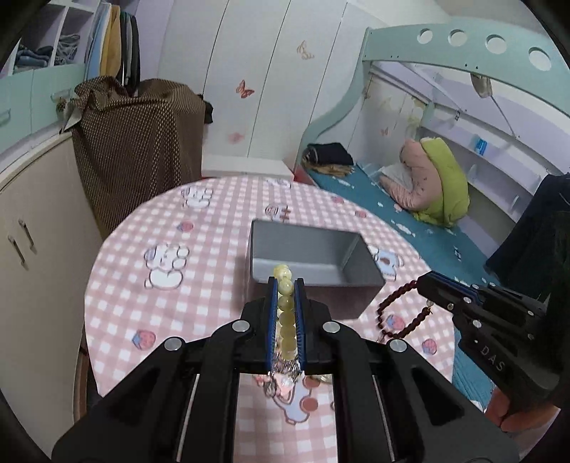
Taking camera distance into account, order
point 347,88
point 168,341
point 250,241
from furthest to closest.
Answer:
point 347,88
point 250,241
point 168,341

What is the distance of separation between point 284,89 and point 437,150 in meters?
1.16

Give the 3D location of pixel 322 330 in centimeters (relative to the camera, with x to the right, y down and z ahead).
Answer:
(1.4, 3.8, 7.5)

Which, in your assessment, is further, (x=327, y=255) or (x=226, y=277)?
(x=327, y=255)

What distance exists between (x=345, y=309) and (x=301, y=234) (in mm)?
106

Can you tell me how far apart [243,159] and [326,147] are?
23.43 inches

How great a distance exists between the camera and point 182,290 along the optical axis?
0.741ft

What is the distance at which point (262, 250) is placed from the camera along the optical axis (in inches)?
11.11

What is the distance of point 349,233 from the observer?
0.28 m

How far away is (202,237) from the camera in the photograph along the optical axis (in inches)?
12.03

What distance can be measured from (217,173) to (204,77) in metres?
0.67

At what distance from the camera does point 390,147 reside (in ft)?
5.77

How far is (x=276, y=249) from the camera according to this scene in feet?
0.93

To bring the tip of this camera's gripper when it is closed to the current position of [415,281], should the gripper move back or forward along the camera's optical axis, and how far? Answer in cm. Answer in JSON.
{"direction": "forward", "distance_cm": 2.4}

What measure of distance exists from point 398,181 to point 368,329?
4.771ft

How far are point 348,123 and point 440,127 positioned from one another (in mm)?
925

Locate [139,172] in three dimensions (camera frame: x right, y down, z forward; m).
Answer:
(-0.542, -0.211, 0.663)

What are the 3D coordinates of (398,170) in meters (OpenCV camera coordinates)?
(0.837, -0.440, 1.433)

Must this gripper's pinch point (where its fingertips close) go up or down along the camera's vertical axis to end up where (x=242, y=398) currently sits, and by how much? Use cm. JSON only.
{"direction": "down", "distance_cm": 11.5}

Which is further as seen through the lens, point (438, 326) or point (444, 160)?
point (444, 160)

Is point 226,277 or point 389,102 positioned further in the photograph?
point 389,102

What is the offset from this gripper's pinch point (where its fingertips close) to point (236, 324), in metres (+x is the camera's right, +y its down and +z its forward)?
(-0.019, 0.003, -0.052)

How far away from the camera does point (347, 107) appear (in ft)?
4.71

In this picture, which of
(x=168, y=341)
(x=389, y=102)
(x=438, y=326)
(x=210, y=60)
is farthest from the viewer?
(x=389, y=102)

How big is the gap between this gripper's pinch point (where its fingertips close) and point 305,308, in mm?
42

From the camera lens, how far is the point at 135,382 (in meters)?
0.04

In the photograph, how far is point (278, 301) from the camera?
0.389 feet
